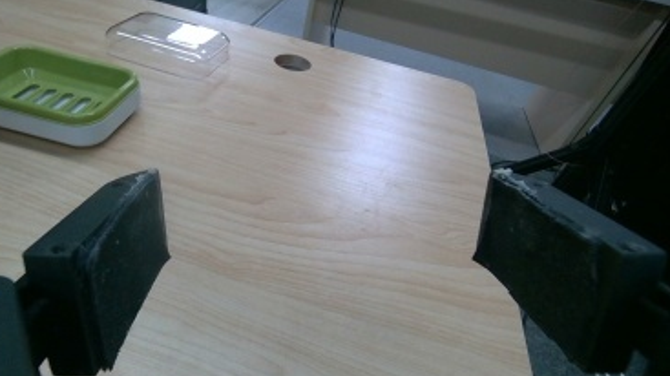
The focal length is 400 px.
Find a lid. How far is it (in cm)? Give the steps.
Location: (179, 46)
Edges: (110, 28), (226, 61)
Apparent size = sqrt((226 - 110)^2 + (61 - 28)^2) = 121 px
True size ≈ 13.6 cm
Distance from the camera = focal length * true size / apparent size = 400 * 13.6 / 121 = 45.0 cm
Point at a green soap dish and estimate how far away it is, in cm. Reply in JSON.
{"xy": [50, 94], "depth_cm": 36.5}
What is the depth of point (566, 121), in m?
1.48
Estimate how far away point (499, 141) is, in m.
1.64
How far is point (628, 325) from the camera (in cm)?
6.5
